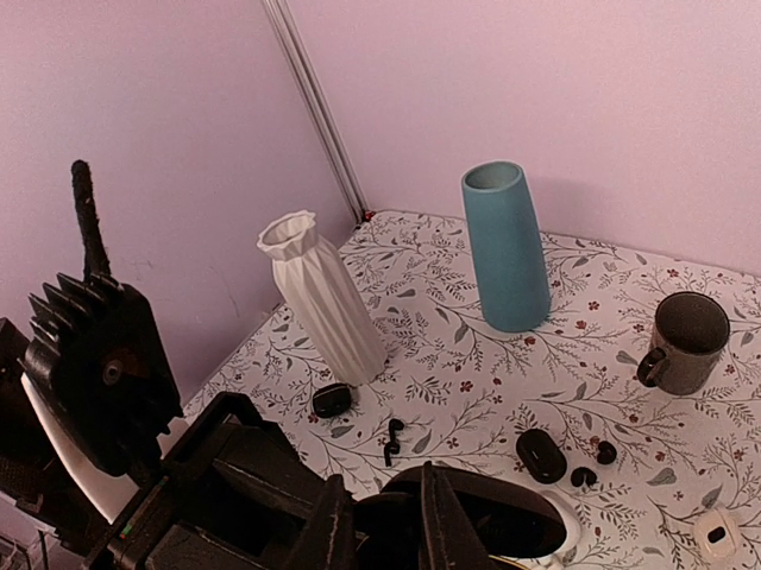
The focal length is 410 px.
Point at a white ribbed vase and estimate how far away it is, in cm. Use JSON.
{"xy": [313, 279], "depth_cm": 43.1}
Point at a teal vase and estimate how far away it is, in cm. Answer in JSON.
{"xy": [503, 228], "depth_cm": 42.6}
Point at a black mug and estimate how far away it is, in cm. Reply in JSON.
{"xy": [691, 329], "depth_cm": 37.5}
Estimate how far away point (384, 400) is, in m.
0.51
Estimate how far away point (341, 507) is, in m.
0.07
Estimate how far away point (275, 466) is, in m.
0.12
